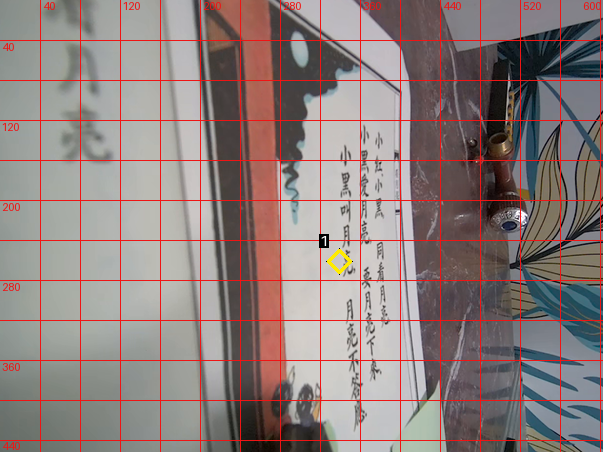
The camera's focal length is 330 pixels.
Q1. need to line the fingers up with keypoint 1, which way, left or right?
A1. Easy: right.

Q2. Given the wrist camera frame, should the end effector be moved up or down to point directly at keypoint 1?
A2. Up in the wrist-cam view.

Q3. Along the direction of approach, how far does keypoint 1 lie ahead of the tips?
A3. Looks like 5 centimeters.

